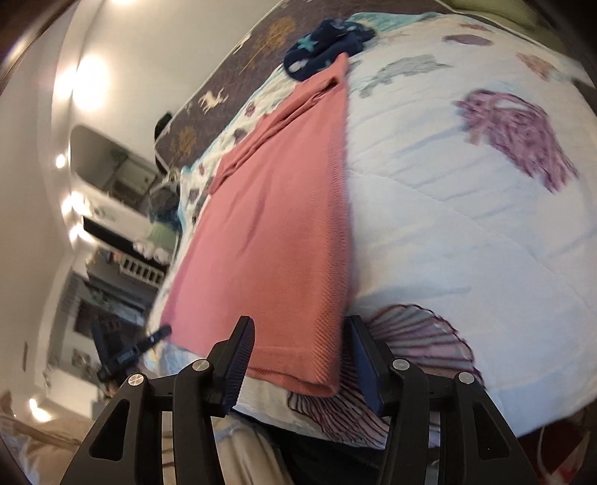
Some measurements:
Q: Work out how far the point at (326, 337) is from the camera's viewpoint. I need it in mm. Number only.
A: 111
Q: Work out how far the point at (404, 283) is from the camera's viewpoint. I need it in mm. Number only.
A: 102
Q: Work out how far the point at (432, 90) is from the camera's viewpoint. I need it in mm. Number only.
A: 134
Q: Work out how far the point at (215, 335) is from the camera's viewpoint. I need it in mm. Number only.
A: 208
Q: Work out how far the point at (428, 299) is from the camera's viewpoint. I need it in mm. Number only.
A: 91
Q: Work out how far the point at (383, 194) is from the camera's viewpoint. I need it in mm. Number only.
A: 129
Q: Where along the depth axis is the point at (177, 171), counting from the camera? I need it in mm. Number only.
A: 1311
Q: In three-dimensional space, how far apart are the point at (428, 299) and the point at (326, 337)? I need it in mm. Number only.
A: 53
